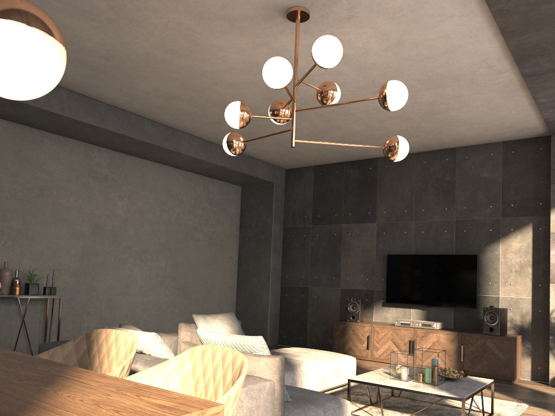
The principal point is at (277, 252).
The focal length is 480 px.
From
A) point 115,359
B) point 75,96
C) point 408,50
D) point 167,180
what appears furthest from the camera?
point 167,180

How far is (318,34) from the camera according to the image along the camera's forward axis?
12.5 feet

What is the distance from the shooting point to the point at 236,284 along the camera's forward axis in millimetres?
8457

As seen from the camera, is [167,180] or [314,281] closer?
[167,180]

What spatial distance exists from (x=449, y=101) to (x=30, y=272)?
16.2 ft

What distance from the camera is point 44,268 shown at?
5691 millimetres

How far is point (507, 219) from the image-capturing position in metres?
6.20

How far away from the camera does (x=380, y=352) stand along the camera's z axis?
654 cm

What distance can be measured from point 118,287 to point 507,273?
202 inches

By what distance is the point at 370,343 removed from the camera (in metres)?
6.64

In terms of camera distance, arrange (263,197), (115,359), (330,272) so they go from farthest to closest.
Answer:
(263,197), (330,272), (115,359)

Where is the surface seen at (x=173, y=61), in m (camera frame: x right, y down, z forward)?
(-0.95, -1.74, 4.38)

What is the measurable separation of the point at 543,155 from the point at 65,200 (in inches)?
235

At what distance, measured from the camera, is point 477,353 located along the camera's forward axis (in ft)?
19.0

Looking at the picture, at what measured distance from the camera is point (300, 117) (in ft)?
18.7

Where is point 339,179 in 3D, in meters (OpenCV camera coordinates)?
(1.00, -1.18, 7.73)

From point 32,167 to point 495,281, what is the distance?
19.3ft

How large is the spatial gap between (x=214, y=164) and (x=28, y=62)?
19.5 feet

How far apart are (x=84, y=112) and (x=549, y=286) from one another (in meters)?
5.84

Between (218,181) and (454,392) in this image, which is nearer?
(454,392)

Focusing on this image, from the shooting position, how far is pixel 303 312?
7940 mm

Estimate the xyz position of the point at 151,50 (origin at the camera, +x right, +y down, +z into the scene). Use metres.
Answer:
(-1.10, -1.76, 4.17)

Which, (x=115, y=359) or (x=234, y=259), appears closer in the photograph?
(x=115, y=359)
